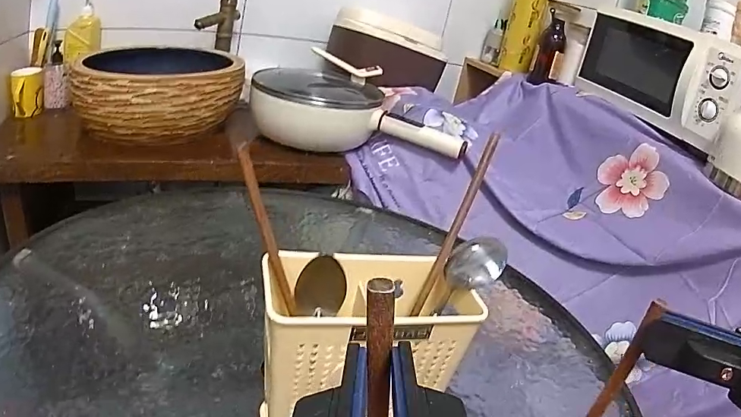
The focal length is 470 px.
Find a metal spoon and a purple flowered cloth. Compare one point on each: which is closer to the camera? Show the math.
Metal spoon: pixel (320, 288), depth ≈ 32.6 cm
Purple flowered cloth: pixel (603, 213), depth ≈ 85.5 cm
Depths: 32.6 < 85.5
Answer: metal spoon
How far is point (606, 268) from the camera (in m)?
0.794
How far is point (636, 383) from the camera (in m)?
0.692
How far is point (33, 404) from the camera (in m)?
0.301
